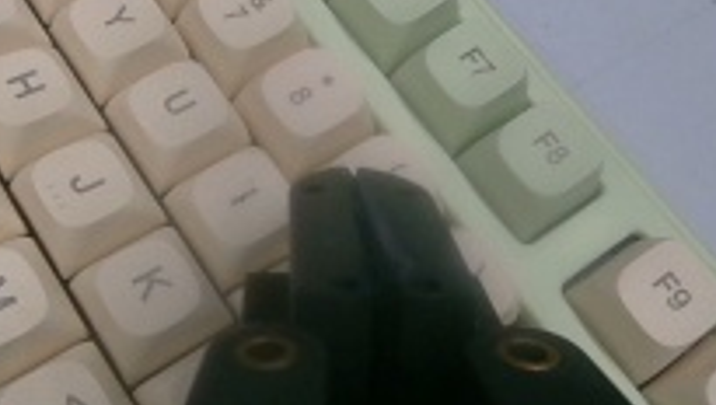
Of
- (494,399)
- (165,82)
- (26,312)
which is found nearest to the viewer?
(494,399)

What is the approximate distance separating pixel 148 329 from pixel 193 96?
38 mm

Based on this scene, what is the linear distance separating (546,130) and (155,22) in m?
0.066

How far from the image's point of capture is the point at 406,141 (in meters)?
0.124

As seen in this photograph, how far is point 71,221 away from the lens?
0.106 meters

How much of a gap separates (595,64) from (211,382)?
0.152 m

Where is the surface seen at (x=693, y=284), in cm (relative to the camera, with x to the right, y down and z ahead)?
(5.0, 1.2, 11.9)

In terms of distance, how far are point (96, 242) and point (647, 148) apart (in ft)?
0.434

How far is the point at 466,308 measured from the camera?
0.078 m

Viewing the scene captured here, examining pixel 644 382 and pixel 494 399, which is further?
pixel 644 382

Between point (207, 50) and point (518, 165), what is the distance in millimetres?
54

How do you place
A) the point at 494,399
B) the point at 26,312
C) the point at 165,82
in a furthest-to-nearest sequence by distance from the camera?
the point at 165,82 > the point at 26,312 > the point at 494,399

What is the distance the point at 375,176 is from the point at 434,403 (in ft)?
0.139

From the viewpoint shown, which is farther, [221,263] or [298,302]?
[221,263]

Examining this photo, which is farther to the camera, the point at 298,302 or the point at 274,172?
the point at 274,172

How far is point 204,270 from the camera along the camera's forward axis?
0.367ft

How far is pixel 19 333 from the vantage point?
0.318 feet

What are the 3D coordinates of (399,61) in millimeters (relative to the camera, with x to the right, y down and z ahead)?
(7, -24, 133)

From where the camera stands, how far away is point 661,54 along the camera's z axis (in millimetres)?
200

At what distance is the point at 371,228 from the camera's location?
3.47 inches

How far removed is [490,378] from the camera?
0.070 m

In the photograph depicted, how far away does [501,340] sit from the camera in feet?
0.248

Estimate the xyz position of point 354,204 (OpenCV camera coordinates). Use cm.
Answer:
(-0.1, 0.0, 9.3)
